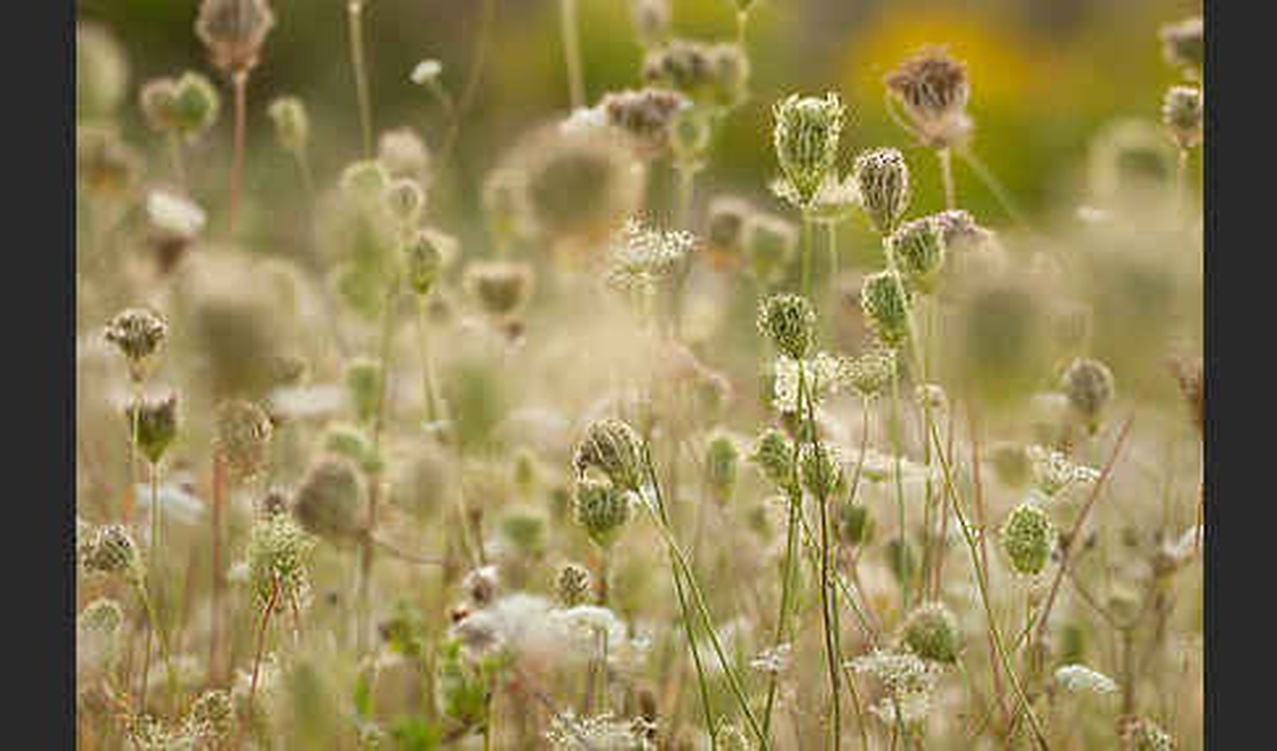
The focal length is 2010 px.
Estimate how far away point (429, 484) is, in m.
1.122
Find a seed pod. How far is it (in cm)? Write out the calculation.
Position in the image: (807, 140)
Edges: (802, 200), (813, 98)
Apparent size = sqrt((813 - 802)**2 + (200 - 98)**2) = 103 px
True size ~ 4.9 cm
Depth = focal length * true size / apparent size = 2010 * 4.9 / 103 = 95.6 cm
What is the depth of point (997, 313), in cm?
93.9
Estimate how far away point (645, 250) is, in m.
0.972
